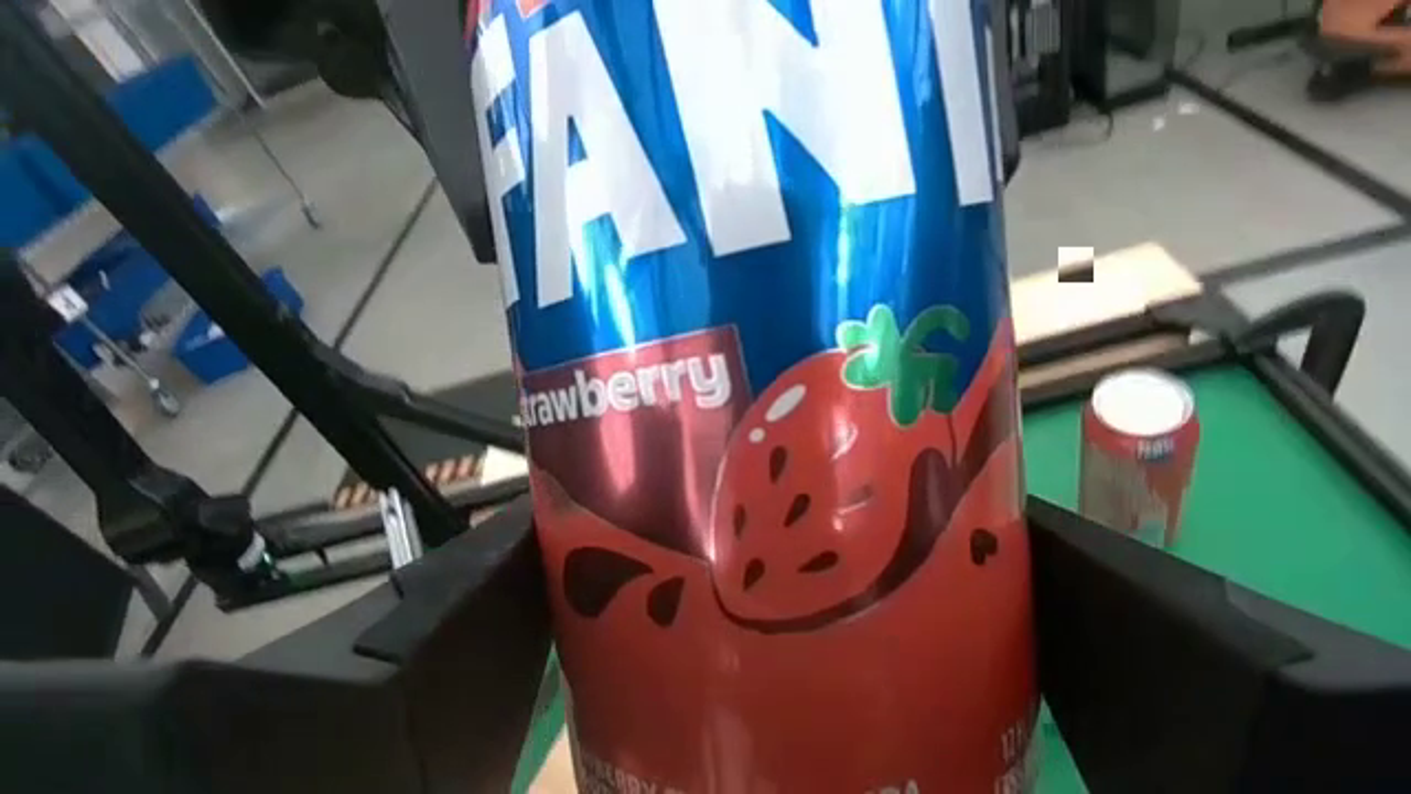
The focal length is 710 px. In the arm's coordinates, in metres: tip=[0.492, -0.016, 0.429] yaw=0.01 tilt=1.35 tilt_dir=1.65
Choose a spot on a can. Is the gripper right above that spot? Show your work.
Can: pixel (741, 157)
Going straight down, the gripper lands at: (777, 521)
Offset right in the image ≈ 0.011 m (measured parallel to the ground, though from here the point appears left of the landing spot)
Offset up in the image ≈ -0.008 m (measured parallel to the ground, though from here the point appears above the landing spot)
Image right, in the arm's axes = (cos(yaw), sin(yaw)) = (cos(0.01), sin(0.01)) = (1.000, 0.010)
Image up, in the arm's axes = (-sin(yaw), cos(yaw)) = (-0.010, 1.000)
Move = offset right · image right + offset up · image up = 0.011 · (1.000, 0.010) + (-0.008) · (-0.010, 1.000) = (0.011, -0.008) m
Target = tip + move = (0.492, -0.016) + (0.011, -0.008) = (0.503, -0.024) m
Length of the move = √(0.011² + (-0.008)²) = 0.014 m
Lined up (within 0.02 m)? 0.014 < 0.02, so yes
